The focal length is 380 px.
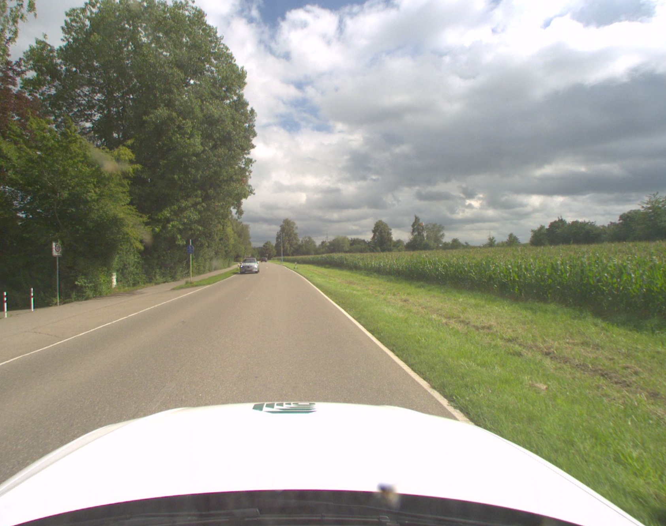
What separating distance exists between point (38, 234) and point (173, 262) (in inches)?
694

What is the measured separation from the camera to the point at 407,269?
27418mm

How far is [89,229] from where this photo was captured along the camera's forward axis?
1695 cm

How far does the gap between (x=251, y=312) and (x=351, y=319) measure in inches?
115

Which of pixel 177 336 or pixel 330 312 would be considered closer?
pixel 177 336

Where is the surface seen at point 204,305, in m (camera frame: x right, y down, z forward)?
(-4.42, 1.41, 12.47)

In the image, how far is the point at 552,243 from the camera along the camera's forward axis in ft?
79.6

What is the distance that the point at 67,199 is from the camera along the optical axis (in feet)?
54.0

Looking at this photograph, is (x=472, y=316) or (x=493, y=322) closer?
(x=493, y=322)

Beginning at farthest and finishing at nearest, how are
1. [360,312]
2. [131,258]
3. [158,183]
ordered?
[158,183], [131,258], [360,312]

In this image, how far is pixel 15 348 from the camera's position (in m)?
6.75

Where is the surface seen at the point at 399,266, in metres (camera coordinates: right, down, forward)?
(4.51, 0.25, 28.77)

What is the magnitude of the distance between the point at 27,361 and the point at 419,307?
10.4 meters

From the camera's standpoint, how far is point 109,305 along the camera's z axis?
14210 millimetres

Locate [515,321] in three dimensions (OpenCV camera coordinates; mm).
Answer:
(4273, 1382, 10021)

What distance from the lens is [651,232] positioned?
296 feet

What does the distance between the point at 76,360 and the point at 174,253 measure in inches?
1145

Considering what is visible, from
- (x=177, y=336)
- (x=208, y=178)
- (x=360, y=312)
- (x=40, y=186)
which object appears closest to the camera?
(x=177, y=336)

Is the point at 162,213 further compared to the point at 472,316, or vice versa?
the point at 162,213

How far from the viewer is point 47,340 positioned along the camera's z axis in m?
7.26

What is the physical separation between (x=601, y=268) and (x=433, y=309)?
4609 millimetres

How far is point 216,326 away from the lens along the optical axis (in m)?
8.33

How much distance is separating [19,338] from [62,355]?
3.45m
